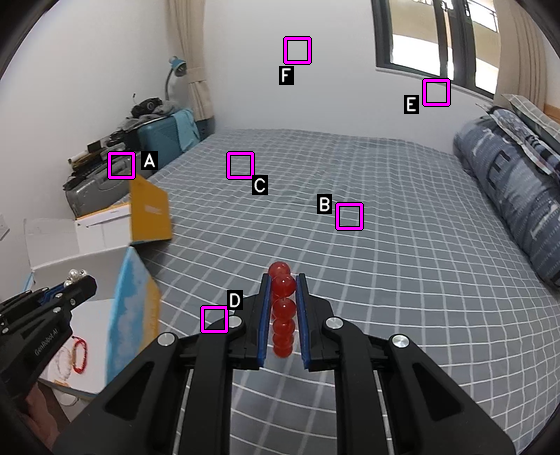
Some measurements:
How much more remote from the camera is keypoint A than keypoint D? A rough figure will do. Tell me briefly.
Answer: From the camera, keypoint A is more distant than keypoint D by 435 mm.
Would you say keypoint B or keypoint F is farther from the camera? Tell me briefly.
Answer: Comparing keypoint F and keypoint B, the more distant object is keypoint F.
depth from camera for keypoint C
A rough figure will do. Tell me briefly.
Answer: Keypoint C sits 862 mm from the camera.
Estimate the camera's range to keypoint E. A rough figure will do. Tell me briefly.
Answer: The distance from the camera to keypoint E is 708 mm.
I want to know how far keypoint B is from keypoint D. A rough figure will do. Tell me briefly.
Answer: The direct distance between keypoint B and keypoint D works out to 412 mm.
